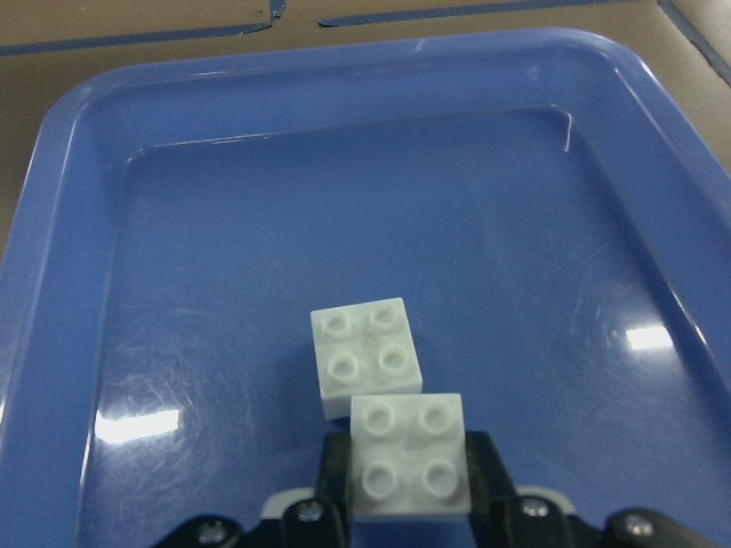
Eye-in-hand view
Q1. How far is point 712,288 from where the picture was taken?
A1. Approximately 19.3 cm.

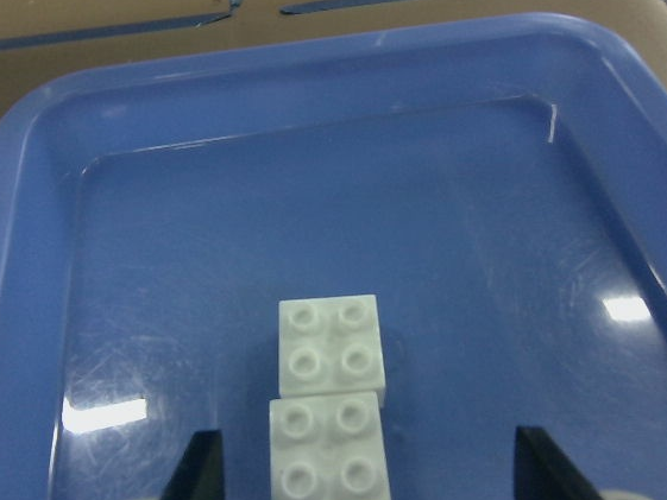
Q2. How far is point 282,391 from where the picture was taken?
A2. Approximately 16.6 cm.

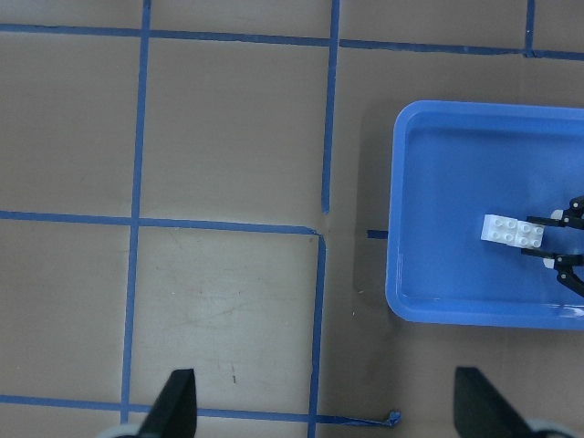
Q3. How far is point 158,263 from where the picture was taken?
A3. Approximately 54.4 cm.

